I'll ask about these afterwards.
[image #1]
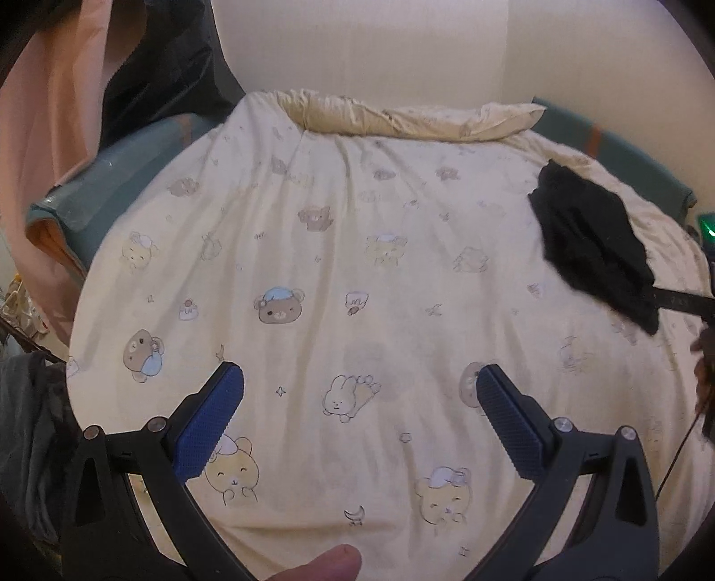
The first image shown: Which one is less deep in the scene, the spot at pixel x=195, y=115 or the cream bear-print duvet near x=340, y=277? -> the cream bear-print duvet near x=340, y=277
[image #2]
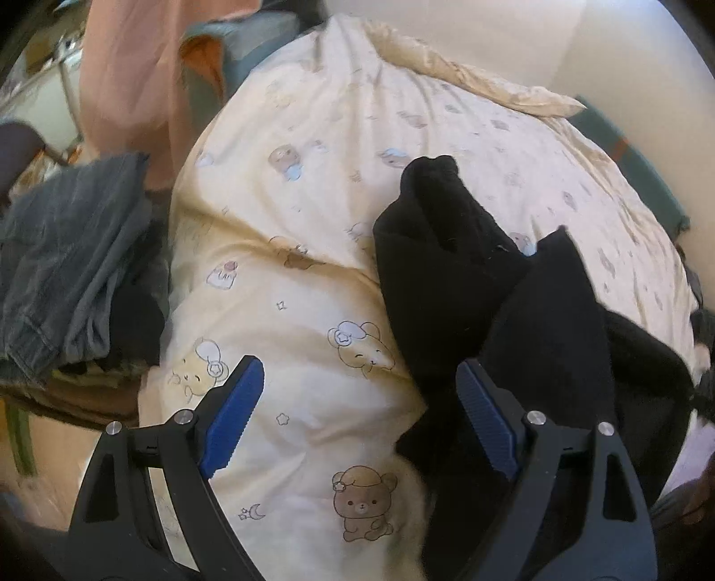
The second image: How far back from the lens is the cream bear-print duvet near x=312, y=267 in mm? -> approx. 264 millimeters
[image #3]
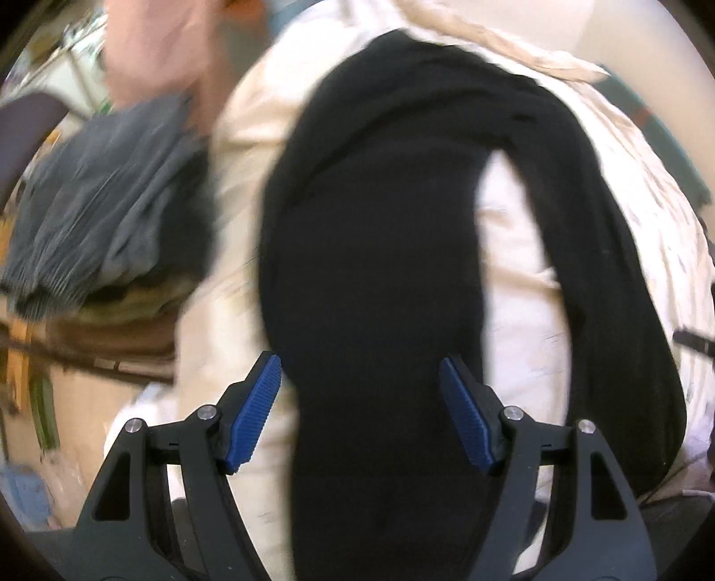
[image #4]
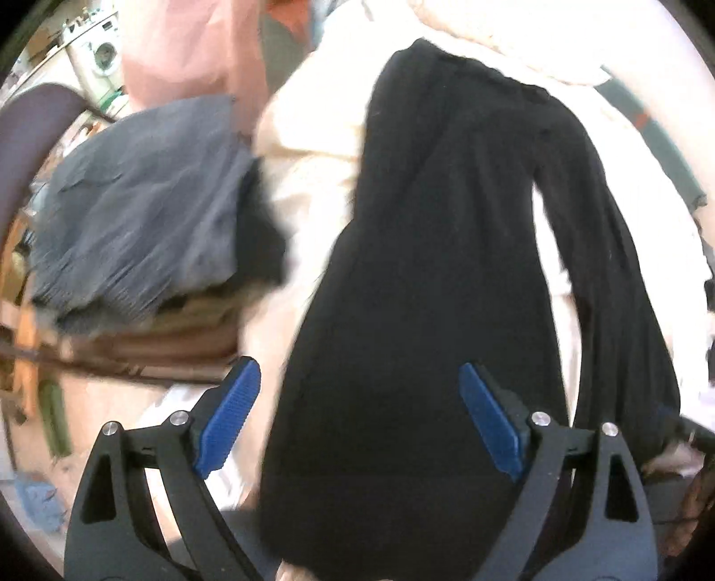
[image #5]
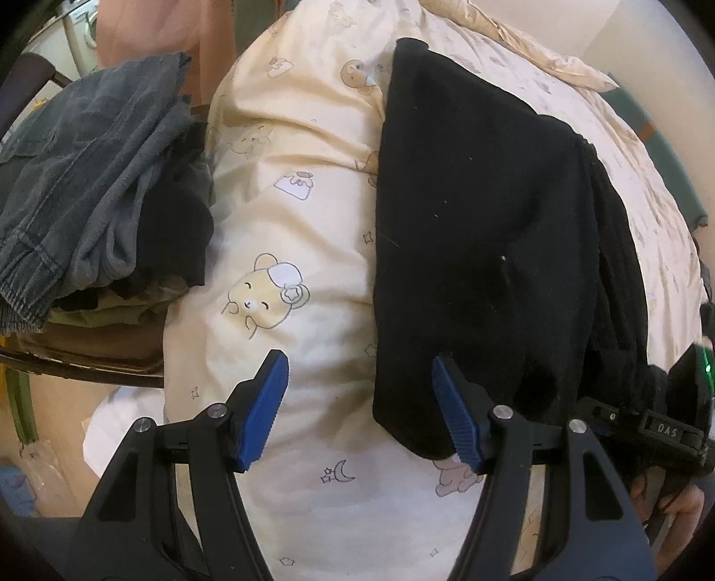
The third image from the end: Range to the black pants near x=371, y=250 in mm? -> approx. 230 millimeters
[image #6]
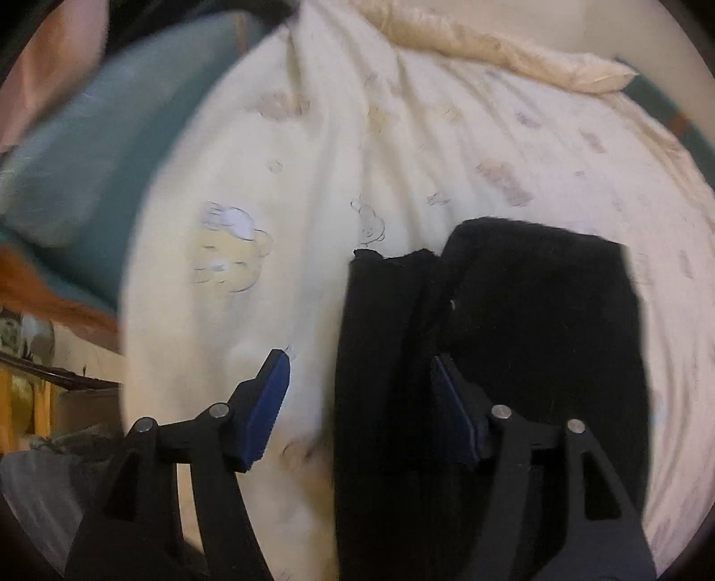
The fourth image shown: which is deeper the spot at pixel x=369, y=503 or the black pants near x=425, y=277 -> the black pants near x=425, y=277
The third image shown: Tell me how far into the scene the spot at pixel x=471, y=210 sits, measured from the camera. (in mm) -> approx. 268 millimeters
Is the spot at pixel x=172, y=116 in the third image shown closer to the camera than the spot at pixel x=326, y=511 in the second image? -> no
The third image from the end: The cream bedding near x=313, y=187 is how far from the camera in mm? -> approx. 301 millimeters
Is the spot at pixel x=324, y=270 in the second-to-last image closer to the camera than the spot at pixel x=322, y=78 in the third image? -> yes
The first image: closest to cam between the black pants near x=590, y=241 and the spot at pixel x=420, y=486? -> the spot at pixel x=420, y=486
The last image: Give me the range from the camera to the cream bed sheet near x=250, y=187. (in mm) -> approx. 169 millimeters
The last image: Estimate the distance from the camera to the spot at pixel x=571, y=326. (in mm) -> approx. 118 millimeters
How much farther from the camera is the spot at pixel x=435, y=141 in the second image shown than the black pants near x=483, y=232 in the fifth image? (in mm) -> 263 millimeters
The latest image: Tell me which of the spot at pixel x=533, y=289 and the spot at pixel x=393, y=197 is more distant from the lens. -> the spot at pixel x=393, y=197
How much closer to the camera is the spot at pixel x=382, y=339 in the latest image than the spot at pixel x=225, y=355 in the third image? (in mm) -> 41 millimeters
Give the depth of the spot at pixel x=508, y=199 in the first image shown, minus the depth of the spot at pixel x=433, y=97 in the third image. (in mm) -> 157 millimeters
